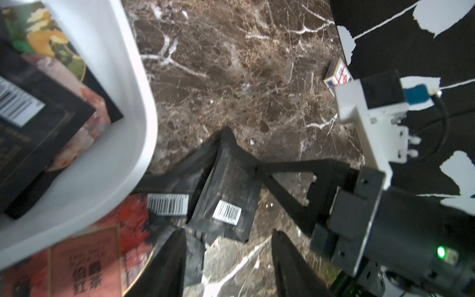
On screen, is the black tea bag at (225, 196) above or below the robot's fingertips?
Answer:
The black tea bag at (225, 196) appears above the robot's fingertips in the frame.
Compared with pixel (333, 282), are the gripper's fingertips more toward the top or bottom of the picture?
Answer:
The gripper's fingertips are nearer the top of the picture than pixel (333, 282).
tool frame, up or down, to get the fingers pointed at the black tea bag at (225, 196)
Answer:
You'd move down.
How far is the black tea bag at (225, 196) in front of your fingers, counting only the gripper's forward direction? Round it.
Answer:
That'd be 0.07 meters.
